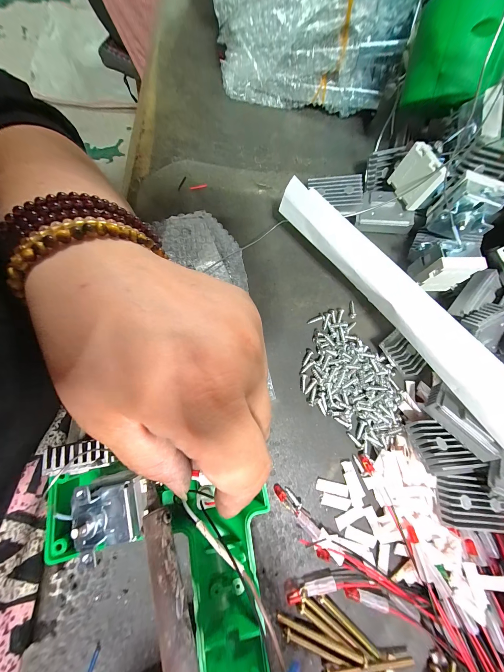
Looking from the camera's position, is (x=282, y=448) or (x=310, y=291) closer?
(x=282, y=448)

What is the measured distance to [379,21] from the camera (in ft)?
0.615

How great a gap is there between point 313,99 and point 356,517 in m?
0.366

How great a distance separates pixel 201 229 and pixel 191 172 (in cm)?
6.6

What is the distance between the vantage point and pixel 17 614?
0.426 ft

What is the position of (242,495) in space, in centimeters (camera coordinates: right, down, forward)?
(-0.3, 5.8, 8.5)

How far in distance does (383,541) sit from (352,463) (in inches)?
2.00

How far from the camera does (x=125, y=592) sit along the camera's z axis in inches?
5.61

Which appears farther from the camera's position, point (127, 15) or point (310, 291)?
point (127, 15)

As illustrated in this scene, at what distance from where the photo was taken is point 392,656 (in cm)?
14.7

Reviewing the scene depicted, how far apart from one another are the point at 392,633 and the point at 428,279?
0.778 ft

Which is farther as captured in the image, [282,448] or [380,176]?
[380,176]

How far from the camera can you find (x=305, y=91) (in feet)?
0.759

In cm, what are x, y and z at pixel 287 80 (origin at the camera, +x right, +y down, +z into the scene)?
(3.4, -24.0, 22.3)

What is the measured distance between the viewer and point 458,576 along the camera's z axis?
150 mm

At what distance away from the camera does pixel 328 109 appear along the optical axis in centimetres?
24.0

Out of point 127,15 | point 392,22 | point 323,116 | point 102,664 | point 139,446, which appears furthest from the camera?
point 127,15

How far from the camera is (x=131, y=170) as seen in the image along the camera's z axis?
0.215 meters

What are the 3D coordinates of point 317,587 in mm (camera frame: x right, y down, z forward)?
(41, 157, 148)

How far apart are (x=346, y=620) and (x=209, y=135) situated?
390mm

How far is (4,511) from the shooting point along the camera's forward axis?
0.130 m

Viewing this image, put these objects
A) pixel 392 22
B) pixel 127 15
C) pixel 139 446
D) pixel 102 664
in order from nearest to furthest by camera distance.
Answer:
pixel 139 446
pixel 102 664
pixel 392 22
pixel 127 15
